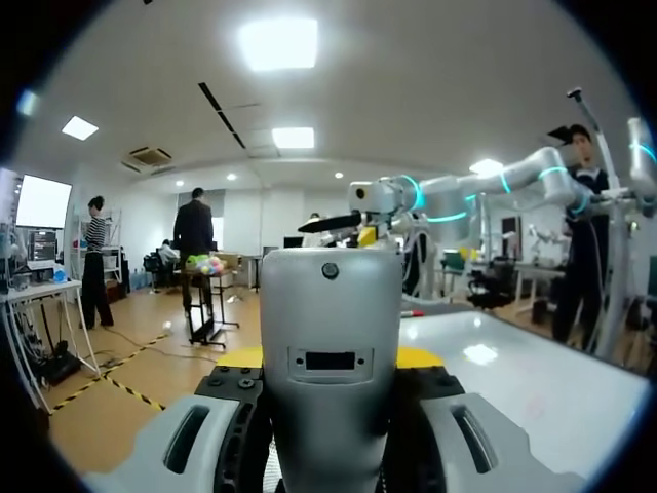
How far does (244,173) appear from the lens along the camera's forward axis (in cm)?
412.7

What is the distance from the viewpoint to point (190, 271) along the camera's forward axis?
1.645 m

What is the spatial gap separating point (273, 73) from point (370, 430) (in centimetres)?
243.9

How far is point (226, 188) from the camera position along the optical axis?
4.635m

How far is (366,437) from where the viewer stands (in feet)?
0.222

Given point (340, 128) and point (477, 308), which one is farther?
point (340, 128)

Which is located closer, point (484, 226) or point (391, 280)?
point (391, 280)

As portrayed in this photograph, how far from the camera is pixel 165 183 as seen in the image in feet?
12.013

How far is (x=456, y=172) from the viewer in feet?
13.073

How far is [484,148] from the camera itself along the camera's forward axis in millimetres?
2689

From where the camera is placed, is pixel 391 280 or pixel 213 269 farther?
pixel 213 269

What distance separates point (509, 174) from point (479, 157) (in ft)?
11.835

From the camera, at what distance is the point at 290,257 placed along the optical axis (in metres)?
0.073

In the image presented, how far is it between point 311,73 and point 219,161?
2782 millimetres

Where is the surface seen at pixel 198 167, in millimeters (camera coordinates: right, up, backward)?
(-2728, 1748, -3530)

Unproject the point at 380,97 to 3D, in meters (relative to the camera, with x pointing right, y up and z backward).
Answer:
(0.529, 1.790, -1.961)

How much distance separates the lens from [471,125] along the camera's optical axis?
2154mm

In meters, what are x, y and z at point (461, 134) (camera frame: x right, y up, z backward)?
(1.887, 1.781, -2.449)

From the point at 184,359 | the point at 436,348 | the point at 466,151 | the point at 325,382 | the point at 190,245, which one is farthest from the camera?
the point at 466,151

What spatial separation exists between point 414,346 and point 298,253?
0.421m

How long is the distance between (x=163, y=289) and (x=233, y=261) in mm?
3072

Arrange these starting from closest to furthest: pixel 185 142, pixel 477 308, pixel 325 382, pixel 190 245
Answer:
pixel 325 382
pixel 477 308
pixel 190 245
pixel 185 142

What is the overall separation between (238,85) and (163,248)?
427.9 cm
